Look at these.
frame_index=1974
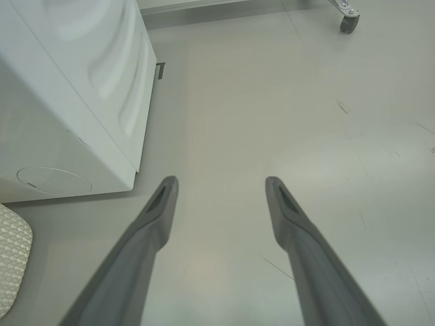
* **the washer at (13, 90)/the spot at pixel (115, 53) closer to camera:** the washer at (13, 90)
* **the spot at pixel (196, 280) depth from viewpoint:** 13.9 in
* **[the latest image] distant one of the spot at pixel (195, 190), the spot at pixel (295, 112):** the spot at pixel (295, 112)
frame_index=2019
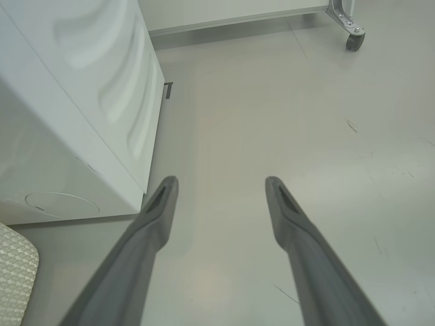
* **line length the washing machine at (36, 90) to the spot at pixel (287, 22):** 39.6 in
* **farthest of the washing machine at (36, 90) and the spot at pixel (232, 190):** the spot at pixel (232, 190)
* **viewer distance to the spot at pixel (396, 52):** 28.3 in
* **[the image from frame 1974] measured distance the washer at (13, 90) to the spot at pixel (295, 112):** 20.6 in
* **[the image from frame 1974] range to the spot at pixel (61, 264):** 15.1 in
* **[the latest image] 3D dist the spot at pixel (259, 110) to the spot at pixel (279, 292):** 17.8 in
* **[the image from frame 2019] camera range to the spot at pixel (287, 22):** 37.7 in
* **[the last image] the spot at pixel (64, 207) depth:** 14.8 in
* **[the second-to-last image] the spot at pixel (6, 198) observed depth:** 16.5 in
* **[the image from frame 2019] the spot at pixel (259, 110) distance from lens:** 24.6 in
